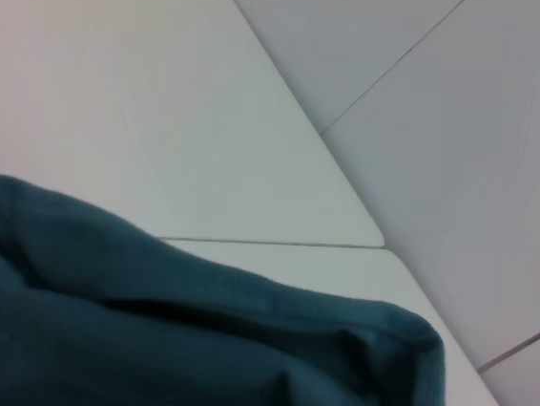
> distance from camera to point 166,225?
45.1cm.
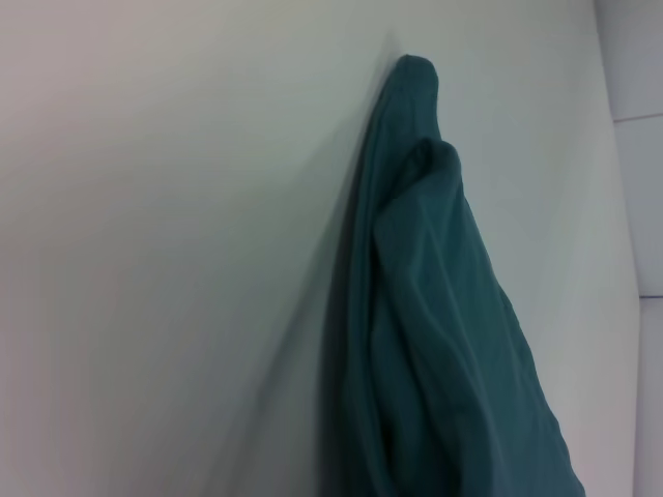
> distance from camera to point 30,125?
11.9cm.
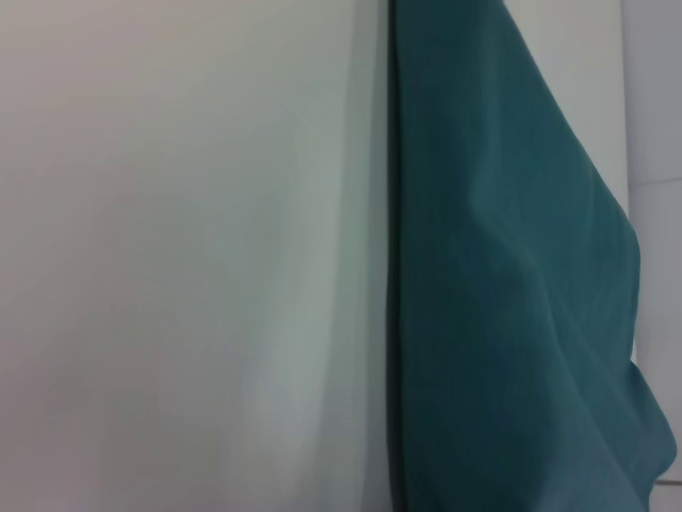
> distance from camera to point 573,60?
56.7cm.
